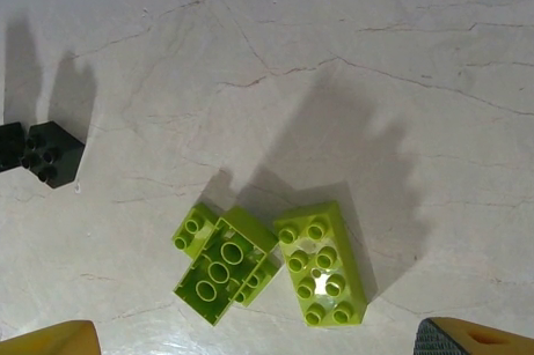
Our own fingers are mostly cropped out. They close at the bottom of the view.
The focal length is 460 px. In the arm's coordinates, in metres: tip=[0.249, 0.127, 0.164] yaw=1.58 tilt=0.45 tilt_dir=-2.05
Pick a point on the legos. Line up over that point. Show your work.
Legos: at (320, 266)
Spot straight below the gripper: (376, 169)
Offset right in the image ≈ -0.022 m
Offset up in the image ≈ -0.049 m
Image right, in the arm's axes = (cos(yaw), sin(yaw)) = (cos(1.58), sin(1.58)) = (-0.009, 1.000)
Image up, in the arm's axes = (-sin(yaw), cos(yaw)) = (-1.000, -0.009)
Move = offset right × image right + offset up × image up = -0.022 × (-0.009, 1.000) + (-0.049) × (-1.000, -0.009) = (0.049, -0.022) m
Goal = tip + move = (0.249, 0.127) + (0.049, -0.022) = (0.298, 0.105) m
Length of the move = √(0.049² + (-0.022)²) = 0.054 m
Already lined up (within 0.02 m)? 0.054 ≥ 0.02, so no
